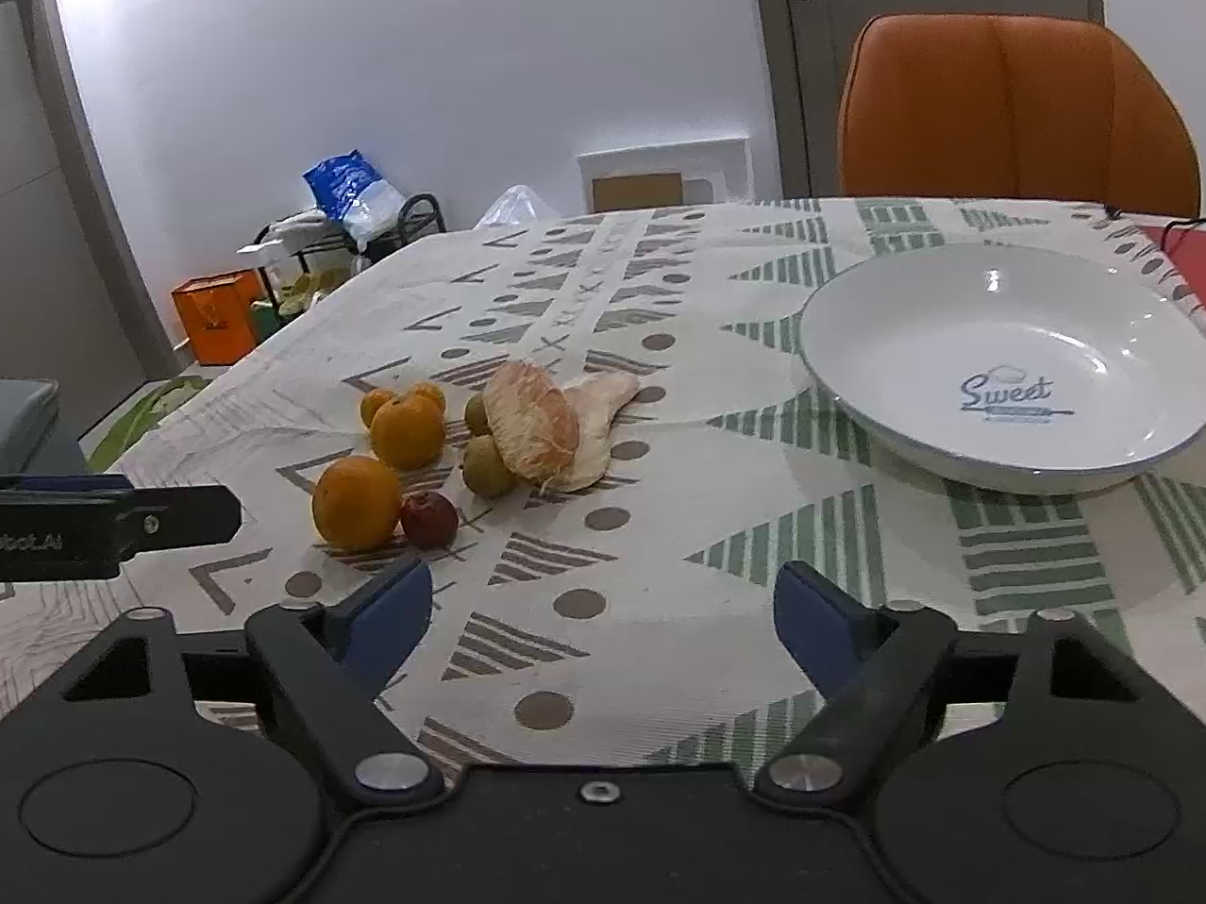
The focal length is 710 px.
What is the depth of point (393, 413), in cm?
33.5
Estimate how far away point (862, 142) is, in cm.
68.9
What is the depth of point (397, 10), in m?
1.723
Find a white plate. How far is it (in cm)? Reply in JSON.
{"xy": [1002, 367], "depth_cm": 31.0}
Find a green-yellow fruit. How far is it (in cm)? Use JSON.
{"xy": [483, 469], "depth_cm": 30.5}
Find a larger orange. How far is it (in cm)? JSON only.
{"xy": [357, 494], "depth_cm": 28.2}
